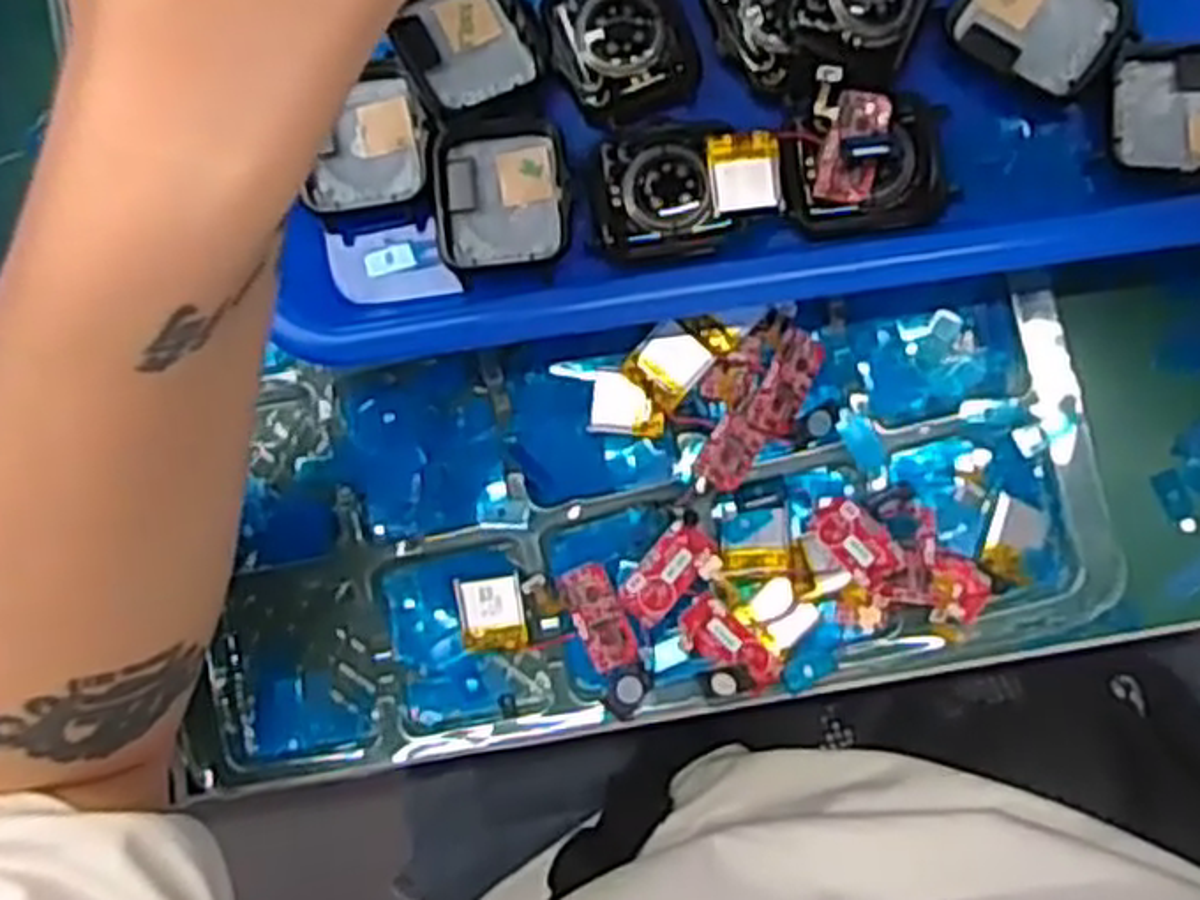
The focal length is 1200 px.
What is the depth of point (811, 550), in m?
0.322
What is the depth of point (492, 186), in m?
0.324
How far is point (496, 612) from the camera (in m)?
0.335
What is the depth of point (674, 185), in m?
0.319
